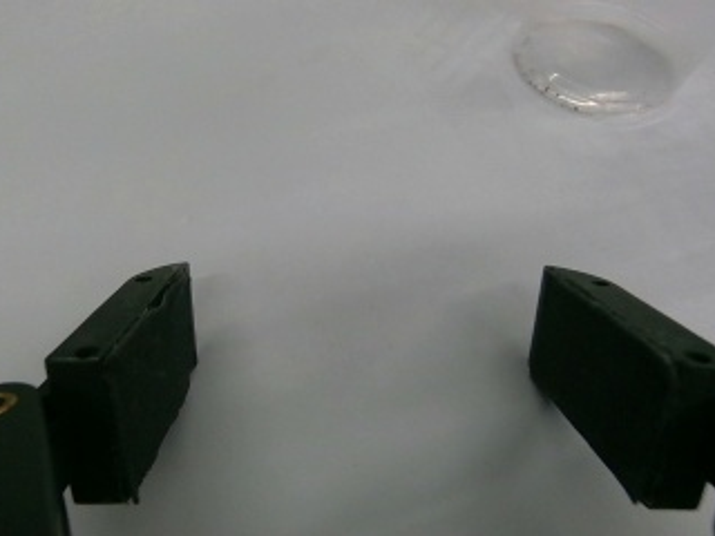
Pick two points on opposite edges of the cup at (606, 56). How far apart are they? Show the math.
Physical span ≈ 6.1 cm
Edges: (515, 56), (702, 56)
Span in pixels = 702 − 515 = 187 px
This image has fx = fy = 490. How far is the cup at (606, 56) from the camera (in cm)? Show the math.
Depth = focal length × physical span ÷ span in pixels = 490 × 6.1 ÷ 187 = 16.0 cm
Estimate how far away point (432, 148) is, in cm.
13.8
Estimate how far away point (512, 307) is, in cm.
11.4
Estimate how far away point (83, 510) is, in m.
0.09
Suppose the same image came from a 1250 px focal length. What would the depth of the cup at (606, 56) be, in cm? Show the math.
Depth = focal length × physical span ÷ span in pixels = 1250 × 6.1 ÷ 187 = 40.8 cm
